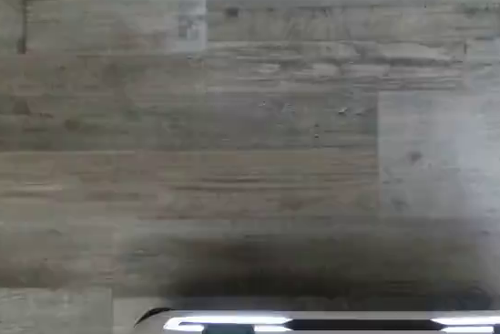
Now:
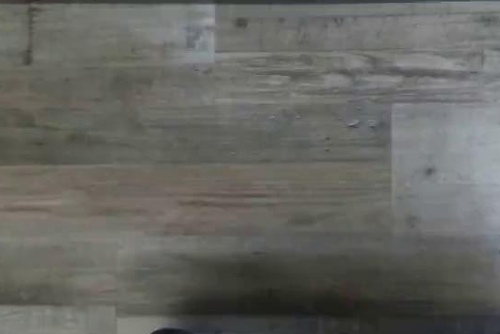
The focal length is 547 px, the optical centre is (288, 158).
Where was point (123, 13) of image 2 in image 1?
[117, 2]
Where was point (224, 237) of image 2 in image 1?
[217, 221]
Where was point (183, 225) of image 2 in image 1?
[177, 210]
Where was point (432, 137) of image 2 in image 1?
[417, 123]
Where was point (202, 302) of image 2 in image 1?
[196, 283]
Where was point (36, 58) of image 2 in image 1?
[31, 47]
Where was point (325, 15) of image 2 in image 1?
[314, 5]
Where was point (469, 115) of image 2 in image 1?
[453, 102]
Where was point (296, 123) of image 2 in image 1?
[286, 110]
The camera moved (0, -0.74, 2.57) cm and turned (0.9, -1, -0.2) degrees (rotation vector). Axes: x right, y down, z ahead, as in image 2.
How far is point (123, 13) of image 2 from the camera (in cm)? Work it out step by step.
In image 1: (117, 2)
Lens distortion: small
With the camera's turn undone = (117, 2) rotated by (-0.9, 1, 0.2) degrees = (129, 11)
Shift in x = 129 − 123 = 6 px, too small to triangulate
Depth by eye ≈ 78.3 cm
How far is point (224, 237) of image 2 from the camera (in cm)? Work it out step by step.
In image 1: (217, 221)
Lens distortion: small
With the camera's turn undone = (217, 221) rotated by (-0.9, 1, 0.2) degrees = (226, 229)
Shift in y = 229 − 237 = -8 px, too small to triangulate
Depth by eye ≈ 77.5 cm
